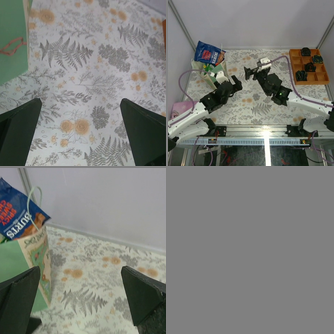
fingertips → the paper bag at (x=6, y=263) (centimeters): 25.6
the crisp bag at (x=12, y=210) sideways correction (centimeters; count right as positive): -18.0
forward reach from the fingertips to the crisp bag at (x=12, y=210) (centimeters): 24.0
